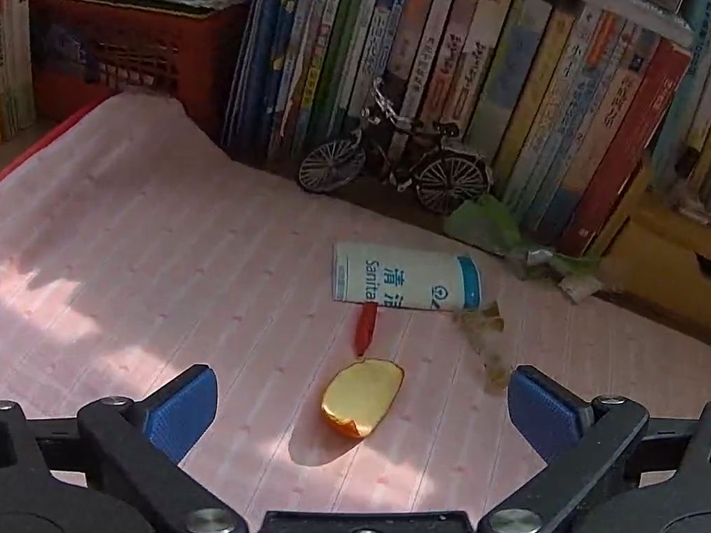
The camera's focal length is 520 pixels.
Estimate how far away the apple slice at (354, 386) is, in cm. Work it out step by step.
Real span ≈ 4.1 cm
Edge pixels: (337, 373), (387, 412)
Span in pixels = √((387 − 337)² + (412 − 373)²) = 63 px
Depth = focal length × real span ÷ span in pixels = 520 × 4.1 ÷ 63 = 33.8 cm
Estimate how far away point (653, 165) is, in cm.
41.9
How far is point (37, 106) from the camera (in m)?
0.460
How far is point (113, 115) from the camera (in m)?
0.403
